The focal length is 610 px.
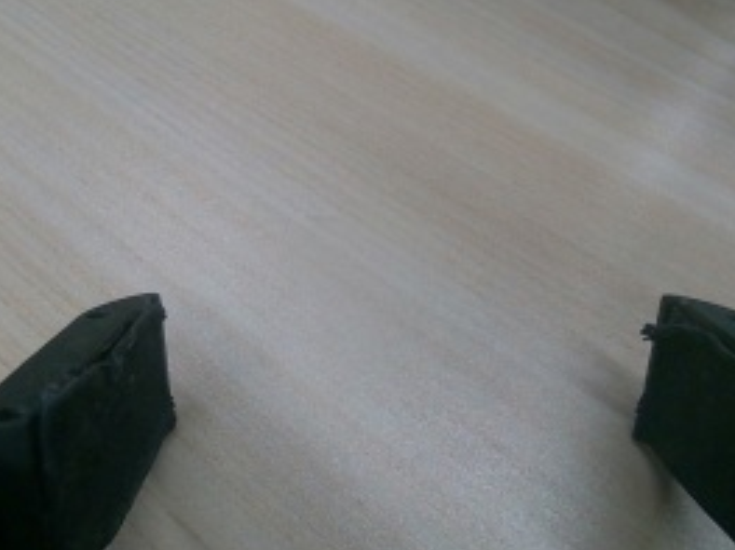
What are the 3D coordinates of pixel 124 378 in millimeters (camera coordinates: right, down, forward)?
(-30, 13, 73)

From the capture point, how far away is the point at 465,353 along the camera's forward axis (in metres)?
0.110

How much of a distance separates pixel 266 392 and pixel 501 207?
60 millimetres

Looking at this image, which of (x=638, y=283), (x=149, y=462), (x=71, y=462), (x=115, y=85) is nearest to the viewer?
(x=71, y=462)

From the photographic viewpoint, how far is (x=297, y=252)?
11.9cm

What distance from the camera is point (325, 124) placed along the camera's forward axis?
136 millimetres

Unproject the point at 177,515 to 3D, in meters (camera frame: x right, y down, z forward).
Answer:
(-0.030, 0.038, 0.095)

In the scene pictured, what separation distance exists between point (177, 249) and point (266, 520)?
0.054m

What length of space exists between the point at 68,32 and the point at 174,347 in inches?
3.61

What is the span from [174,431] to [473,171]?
0.079 metres

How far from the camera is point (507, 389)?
107 millimetres

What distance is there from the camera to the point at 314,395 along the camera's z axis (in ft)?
0.346

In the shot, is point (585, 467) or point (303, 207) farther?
point (303, 207)

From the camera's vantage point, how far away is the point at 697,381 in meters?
0.078

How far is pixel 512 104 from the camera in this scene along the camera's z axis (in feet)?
0.459

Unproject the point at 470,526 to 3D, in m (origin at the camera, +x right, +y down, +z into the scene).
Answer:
(0.016, 0.040, 0.096)

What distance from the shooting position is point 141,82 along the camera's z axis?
0.140 m

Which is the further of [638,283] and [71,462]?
[638,283]

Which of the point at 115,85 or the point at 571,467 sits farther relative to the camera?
the point at 115,85

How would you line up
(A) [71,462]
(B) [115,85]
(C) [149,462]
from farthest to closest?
1. (B) [115,85]
2. (C) [149,462]
3. (A) [71,462]

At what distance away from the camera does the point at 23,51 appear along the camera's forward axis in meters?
0.144

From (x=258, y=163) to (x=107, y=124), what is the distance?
0.119 ft

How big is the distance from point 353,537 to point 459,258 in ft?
0.181
